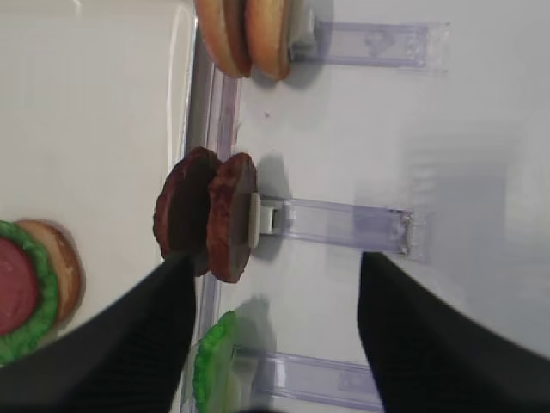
Question: Please say if the outer patty at (18,275) is on the left or right of the tool.
Answer: For the outer patty at (18,275), it's left.

Question: How far does the camera sit from the outer patty at (18,275)?
Answer: Depth: 0.340 meters.

